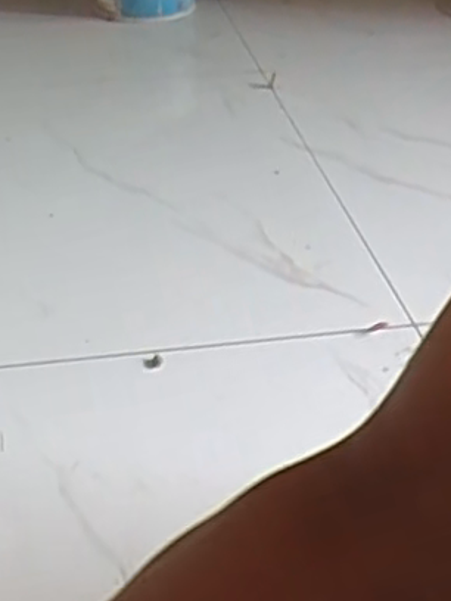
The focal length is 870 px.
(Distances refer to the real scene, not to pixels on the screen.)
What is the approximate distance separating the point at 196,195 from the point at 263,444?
382mm

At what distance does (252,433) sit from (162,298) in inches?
7.31

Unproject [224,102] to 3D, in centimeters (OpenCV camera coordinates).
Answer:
(-0.1, -28.8, 125.8)

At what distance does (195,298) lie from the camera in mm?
814

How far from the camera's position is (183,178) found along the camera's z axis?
102.5 cm

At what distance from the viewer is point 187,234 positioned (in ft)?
3.023

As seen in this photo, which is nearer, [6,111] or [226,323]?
[226,323]

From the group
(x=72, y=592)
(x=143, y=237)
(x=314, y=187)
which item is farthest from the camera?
(x=314, y=187)

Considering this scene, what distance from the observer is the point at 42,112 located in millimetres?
1135

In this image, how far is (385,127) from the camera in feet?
3.864

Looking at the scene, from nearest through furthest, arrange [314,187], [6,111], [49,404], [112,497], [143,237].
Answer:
[112,497], [49,404], [143,237], [314,187], [6,111]

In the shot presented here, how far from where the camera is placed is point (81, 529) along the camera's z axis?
0.608m

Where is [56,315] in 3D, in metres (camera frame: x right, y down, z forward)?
(-0.155, 0.014, 0.801)

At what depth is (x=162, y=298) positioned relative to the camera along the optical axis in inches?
32.53

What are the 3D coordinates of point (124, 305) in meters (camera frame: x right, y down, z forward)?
(-0.096, 0.005, 0.828)

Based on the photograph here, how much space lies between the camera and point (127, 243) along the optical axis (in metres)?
0.907

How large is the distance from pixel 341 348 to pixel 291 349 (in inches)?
1.75

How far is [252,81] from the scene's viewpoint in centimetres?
130.5

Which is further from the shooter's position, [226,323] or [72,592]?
[226,323]

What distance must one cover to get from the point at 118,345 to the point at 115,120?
0.483 meters

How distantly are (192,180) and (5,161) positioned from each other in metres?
0.219

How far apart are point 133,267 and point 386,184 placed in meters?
0.334

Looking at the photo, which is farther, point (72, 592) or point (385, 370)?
point (385, 370)
